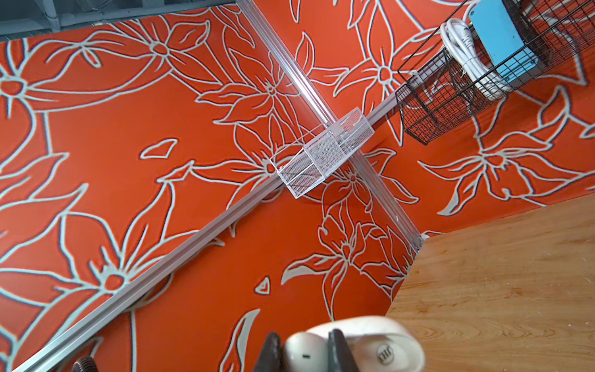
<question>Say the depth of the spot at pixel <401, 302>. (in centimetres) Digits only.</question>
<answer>65.5</answer>
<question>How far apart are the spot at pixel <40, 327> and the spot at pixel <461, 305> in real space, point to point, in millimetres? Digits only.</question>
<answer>729</answer>
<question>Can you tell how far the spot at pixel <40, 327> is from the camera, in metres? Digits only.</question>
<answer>0.423</answer>
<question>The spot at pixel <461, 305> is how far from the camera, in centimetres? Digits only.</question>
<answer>51.3</answer>
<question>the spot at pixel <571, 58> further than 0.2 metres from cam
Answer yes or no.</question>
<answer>Yes.</answer>
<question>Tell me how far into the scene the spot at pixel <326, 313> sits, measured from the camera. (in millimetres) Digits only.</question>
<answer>652</answer>
